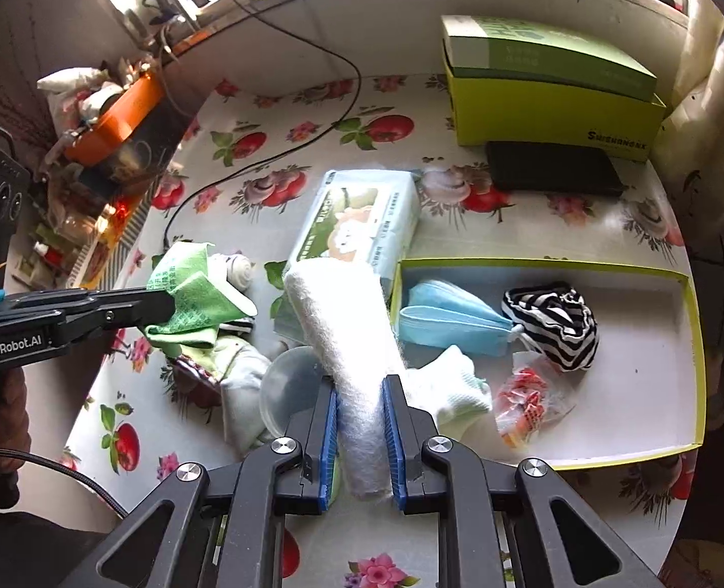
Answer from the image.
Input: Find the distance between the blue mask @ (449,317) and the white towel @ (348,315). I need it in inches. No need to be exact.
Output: 5 inches
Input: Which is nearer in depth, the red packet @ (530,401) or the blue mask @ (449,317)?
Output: the red packet
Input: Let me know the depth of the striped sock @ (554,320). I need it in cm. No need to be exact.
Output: 20 centimetres
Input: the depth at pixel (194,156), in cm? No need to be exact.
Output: 46 centimetres
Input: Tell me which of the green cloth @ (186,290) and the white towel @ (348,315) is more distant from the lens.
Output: the green cloth
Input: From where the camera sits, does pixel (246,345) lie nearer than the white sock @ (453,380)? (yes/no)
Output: no
